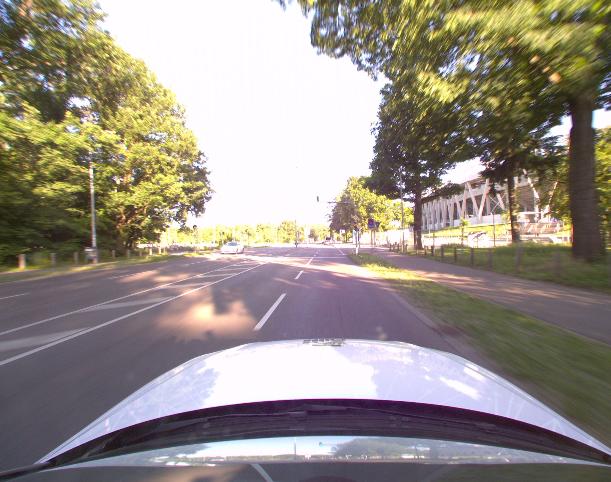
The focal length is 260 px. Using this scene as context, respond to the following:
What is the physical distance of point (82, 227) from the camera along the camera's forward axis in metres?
22.0

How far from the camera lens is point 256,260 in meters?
20.2

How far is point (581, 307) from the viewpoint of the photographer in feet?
16.3

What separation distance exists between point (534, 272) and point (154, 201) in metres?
26.0

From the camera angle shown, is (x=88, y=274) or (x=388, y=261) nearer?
(x=88, y=274)

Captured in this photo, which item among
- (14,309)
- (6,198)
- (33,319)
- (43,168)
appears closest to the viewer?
(33,319)

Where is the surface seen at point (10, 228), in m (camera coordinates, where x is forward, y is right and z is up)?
(17.07, -17.76, 0.74)

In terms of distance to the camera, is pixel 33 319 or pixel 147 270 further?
pixel 147 270

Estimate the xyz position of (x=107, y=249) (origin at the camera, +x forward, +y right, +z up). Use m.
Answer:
(23.89, -17.06, -0.76)

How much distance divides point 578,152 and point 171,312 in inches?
528

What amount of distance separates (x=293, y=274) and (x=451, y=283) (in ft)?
21.2

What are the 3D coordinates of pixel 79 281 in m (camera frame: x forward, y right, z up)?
(10.56, -8.52, -1.52)

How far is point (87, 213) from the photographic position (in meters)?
23.8

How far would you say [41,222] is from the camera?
18.1 m

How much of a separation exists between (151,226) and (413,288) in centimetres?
2642

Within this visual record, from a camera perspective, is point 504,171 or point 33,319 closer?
point 33,319

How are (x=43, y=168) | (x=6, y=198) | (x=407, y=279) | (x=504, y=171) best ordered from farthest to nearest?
(x=504, y=171), (x=43, y=168), (x=6, y=198), (x=407, y=279)

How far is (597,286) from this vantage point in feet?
21.0

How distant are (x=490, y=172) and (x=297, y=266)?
817 inches

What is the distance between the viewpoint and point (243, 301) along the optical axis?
21.9 ft

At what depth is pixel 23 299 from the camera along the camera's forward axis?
7.28 meters

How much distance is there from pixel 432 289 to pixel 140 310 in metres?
7.29

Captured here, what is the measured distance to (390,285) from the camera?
8.59 metres
